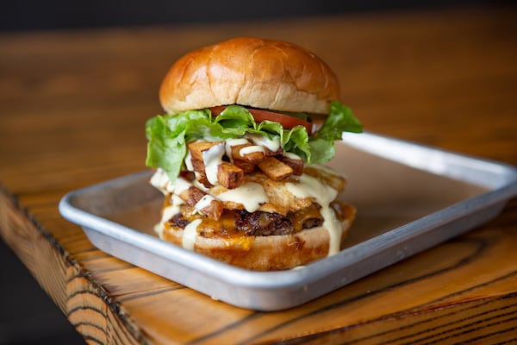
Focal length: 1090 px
**Question:** What is the depth value of the tomato slice?
**Answer:** 0.664 m

**Question:** Taking depth into account, what's the distance between the hamburger bun near 251,78 and the tomato slice near 270,116?
**Answer:** 0.029 m

**Question:** Q: distance between the green lettuce near 235,127 and the burger patty near 262,223?
**Answer:** 0.063 m

**Question:** Give me the range from the camera to the hamburger bun near 251,78.
**Answer:** 0.649 m

**Question:** is the burger patty further away than 0.81 m from cam
Write 1 for yes and 0 for no.
**Answer:** 0

**Question:** Tell me if the green lettuce is nearer to the camera than 0.4 m. Write 1 for yes and 0 for no.
**Answer:** 0

**Question:** Can you measure the bottom bun near 265,247 to the burger near 251,154?
**Answer:** 0.056 m

